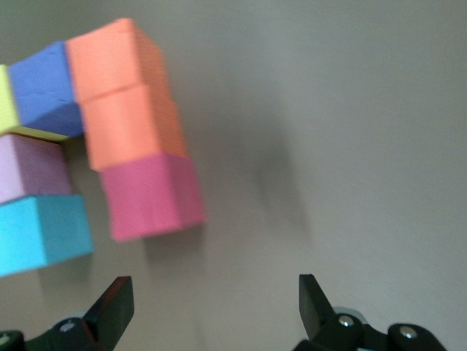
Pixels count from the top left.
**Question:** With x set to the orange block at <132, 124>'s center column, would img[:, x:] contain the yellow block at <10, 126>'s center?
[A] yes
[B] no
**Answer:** B

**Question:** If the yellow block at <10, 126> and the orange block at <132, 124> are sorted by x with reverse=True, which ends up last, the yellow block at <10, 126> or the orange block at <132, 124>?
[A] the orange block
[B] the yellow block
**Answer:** B

